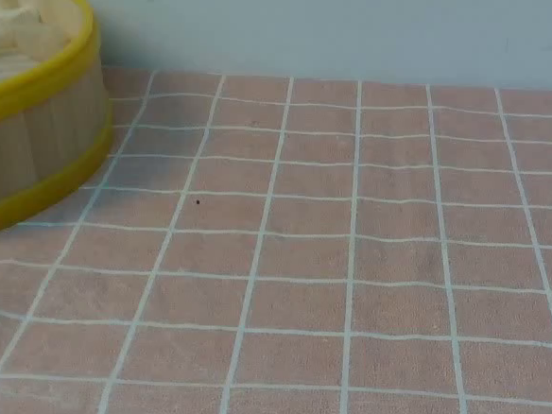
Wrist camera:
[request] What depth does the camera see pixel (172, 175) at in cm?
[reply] 46.0
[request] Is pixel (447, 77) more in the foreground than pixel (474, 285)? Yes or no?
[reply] no
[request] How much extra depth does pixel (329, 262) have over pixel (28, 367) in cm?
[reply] 6.4
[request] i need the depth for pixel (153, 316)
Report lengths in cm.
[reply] 35.7
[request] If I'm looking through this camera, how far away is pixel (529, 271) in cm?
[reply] 38.9
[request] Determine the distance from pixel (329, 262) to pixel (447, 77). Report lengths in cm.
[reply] 23.4
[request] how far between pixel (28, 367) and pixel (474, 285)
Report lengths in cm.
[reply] 19.3
